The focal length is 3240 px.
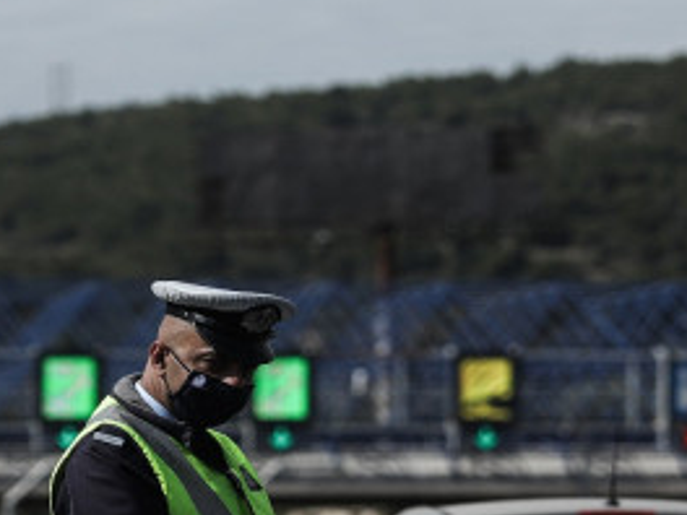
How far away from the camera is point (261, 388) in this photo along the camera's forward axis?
60597 millimetres

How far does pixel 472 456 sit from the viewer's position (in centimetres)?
6738

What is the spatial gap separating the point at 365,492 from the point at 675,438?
733 centimetres

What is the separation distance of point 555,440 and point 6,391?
1165cm

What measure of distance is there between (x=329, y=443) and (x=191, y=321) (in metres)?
61.5

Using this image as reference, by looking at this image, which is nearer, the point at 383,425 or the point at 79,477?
the point at 79,477

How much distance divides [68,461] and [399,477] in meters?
58.0

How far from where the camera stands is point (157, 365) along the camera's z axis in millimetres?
6977

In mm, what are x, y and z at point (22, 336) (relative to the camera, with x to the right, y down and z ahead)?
(-6873, 1696, 69225)

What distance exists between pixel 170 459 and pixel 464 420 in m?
54.8

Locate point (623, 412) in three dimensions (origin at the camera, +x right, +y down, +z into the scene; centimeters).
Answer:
(655, 363, 7594)

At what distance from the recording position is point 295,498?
65.2 meters

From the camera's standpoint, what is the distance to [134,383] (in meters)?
7.11

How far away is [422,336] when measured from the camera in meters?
78.8

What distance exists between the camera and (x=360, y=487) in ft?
211

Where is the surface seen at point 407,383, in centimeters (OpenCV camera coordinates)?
(137, 271, 6947)

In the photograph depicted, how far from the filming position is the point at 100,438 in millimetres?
6858

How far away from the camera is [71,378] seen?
195 feet

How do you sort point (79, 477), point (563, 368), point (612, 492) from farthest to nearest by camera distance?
point (563, 368), point (612, 492), point (79, 477)

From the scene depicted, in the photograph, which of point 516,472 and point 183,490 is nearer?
point 183,490

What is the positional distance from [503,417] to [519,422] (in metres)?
0.39

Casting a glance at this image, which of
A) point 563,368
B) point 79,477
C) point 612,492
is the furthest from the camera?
point 563,368

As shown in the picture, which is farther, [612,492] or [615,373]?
[615,373]
